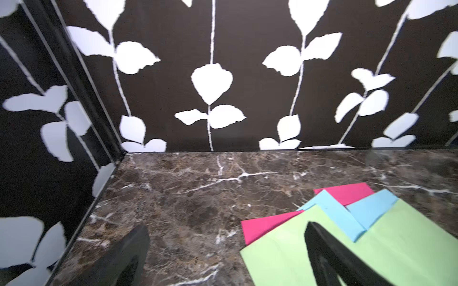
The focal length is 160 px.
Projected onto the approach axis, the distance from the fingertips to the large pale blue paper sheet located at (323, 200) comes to 22.0 centimetres.
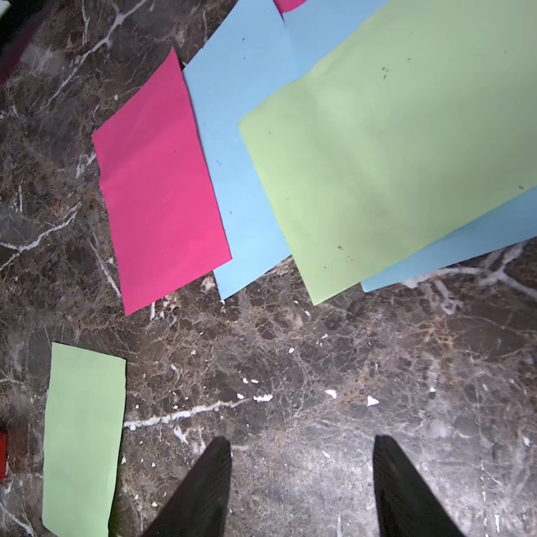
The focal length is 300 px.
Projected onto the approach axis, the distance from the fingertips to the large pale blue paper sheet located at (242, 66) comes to 24.6 centimetres.
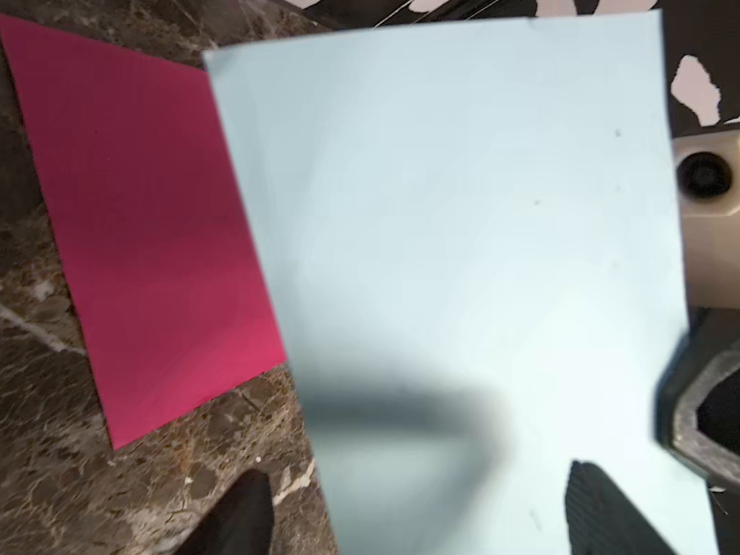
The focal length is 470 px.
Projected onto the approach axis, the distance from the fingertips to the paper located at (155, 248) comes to 16.8 centimetres.
